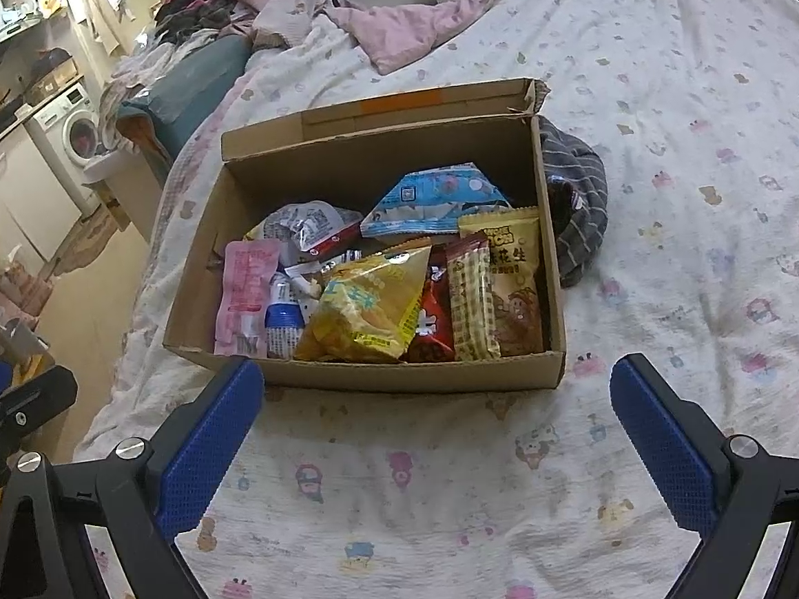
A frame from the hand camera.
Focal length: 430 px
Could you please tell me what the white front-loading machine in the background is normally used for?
It is normally used for washing clothes.

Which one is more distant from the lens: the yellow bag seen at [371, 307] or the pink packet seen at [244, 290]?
The pink packet is further.

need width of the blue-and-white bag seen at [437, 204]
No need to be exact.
Something like 0.05 m.

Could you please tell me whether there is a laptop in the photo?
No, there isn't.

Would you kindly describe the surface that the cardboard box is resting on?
The box is resting on a white cloth printed with small, colourful cartoon-like figures.

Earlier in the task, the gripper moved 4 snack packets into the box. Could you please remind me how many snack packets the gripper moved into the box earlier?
The gripper moved 4 snack packets into the box earlier.

